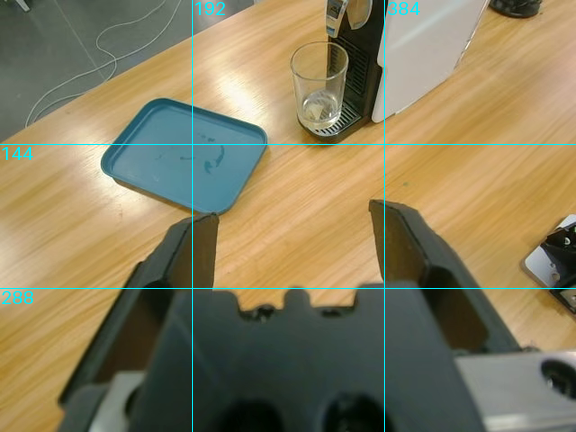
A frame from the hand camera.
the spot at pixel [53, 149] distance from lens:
45.5 cm
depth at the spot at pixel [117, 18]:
190.8 cm
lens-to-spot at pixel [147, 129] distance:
45.5 cm
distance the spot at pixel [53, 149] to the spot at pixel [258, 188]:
37.6 cm
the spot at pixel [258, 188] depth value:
39.8 cm
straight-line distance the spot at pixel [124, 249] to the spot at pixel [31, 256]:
14.5 cm
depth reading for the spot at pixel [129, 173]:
42.3 cm
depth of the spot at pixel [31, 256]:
38.0 cm
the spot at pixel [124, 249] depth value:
37.5 cm
